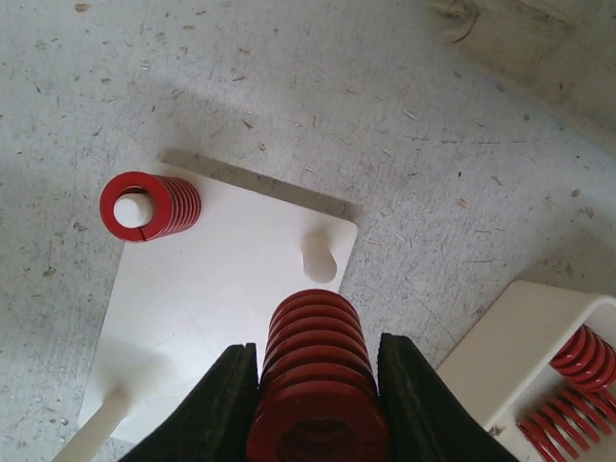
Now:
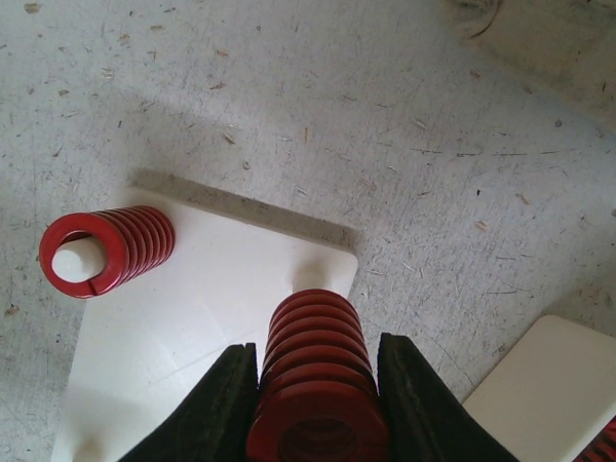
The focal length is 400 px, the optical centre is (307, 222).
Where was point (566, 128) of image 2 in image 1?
[532, 122]
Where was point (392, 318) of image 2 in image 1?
[386, 283]
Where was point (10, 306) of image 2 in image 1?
[48, 268]
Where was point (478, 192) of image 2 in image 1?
[460, 174]
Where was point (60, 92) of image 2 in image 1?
[102, 80]
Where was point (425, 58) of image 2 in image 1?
[415, 59]
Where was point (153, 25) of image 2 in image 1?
[185, 25]
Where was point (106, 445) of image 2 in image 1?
[132, 391]
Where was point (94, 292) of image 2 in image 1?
[144, 237]
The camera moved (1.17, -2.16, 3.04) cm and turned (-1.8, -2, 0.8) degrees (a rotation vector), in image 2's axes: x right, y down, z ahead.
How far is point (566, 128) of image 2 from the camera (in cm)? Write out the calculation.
In image 1: (532, 122)
Lens distortion: small
Corrected for the turn = (532, 122) rotated by (1.8, 2, -0.8) degrees = (551, 103)
Shift in y = 103 - 128 = -25 px
Pixels from centre = 103 - 222 = -119 px
Depth = (focal length × move down - pixels from centre × move ahead) / shift = (400 × (-2.16) - (-119) × 3.04) / (-25) = (-864 - (-361.76)) / (-25) = -502.24 / (-25) = 20.1 cm
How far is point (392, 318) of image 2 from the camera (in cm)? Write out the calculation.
In image 1: (386, 283)
Lens distortion: small
Corrected for the turn = (386, 283) rotated by (1.8, 2, -0.8) degrees = (401, 269)
Shift in y = 269 - 318 = -49 px
Pixels from centre = 269 - 222 = 47 px
Depth = (focal length × move down - pixels from centre × move ahead) / shift = (400 × (-2.16) - 47 × 3.04) / (-49) = (-864 - 142.88) / (-49) = -1006.88 / (-49) = 20.5 cm
